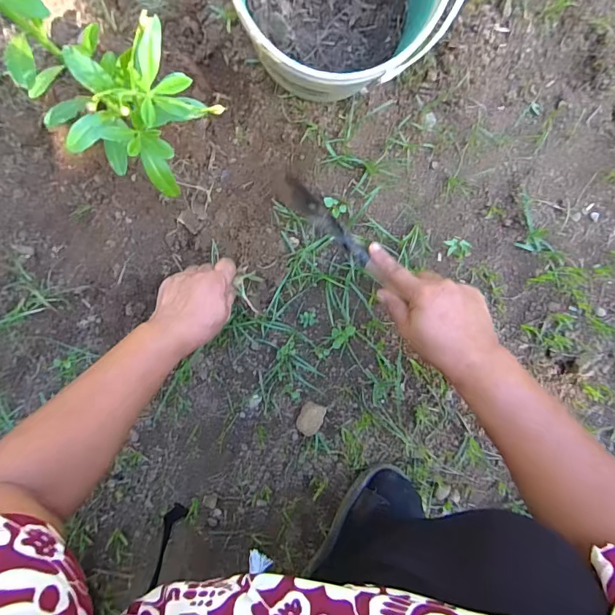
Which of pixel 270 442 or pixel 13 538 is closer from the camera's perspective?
pixel 13 538

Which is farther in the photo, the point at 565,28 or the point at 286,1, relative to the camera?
the point at 565,28

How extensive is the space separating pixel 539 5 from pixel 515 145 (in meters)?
0.155

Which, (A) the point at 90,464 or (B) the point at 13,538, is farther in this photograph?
(A) the point at 90,464

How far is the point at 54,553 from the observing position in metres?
0.256

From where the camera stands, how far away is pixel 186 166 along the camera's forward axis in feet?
1.738

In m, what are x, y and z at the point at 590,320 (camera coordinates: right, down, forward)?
(0.357, 0.016, 0.543)

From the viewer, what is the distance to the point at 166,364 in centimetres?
43.2

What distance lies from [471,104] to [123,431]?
1.740 ft

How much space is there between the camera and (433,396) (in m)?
0.570

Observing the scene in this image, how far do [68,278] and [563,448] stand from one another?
61.1cm

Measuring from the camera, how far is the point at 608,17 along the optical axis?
491 mm

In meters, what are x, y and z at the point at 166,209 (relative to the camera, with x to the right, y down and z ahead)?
(-0.182, -0.127, 0.557)

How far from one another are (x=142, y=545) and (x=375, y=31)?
73.2 centimetres

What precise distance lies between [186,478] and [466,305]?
45.9 cm

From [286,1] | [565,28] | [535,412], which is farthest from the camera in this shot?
[565,28]

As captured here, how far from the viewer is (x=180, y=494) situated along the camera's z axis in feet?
2.026

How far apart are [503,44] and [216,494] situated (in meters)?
0.684

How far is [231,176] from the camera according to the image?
1.789ft

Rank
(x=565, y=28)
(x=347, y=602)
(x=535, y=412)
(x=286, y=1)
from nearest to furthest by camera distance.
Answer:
(x=347, y=602) → (x=535, y=412) → (x=286, y=1) → (x=565, y=28)

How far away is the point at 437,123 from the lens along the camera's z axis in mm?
525

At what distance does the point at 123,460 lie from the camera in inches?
24.20

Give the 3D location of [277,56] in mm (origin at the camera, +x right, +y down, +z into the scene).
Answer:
(-23, -199, 340)
